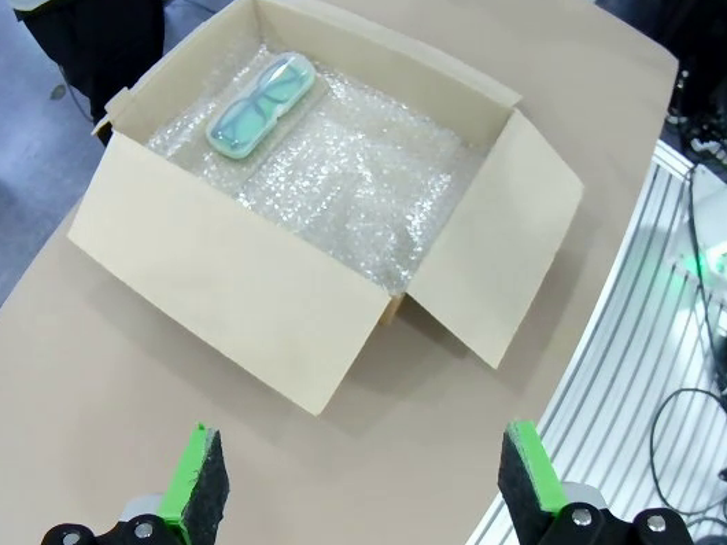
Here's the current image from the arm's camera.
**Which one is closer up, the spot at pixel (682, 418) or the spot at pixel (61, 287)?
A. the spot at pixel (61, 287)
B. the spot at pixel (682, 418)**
A. the spot at pixel (61, 287)

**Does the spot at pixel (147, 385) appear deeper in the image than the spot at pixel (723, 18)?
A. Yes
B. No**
B. No

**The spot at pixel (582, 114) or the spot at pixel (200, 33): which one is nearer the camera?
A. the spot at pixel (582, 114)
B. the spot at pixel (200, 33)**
B. the spot at pixel (200, 33)

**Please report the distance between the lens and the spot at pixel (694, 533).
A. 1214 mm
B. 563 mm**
B. 563 mm

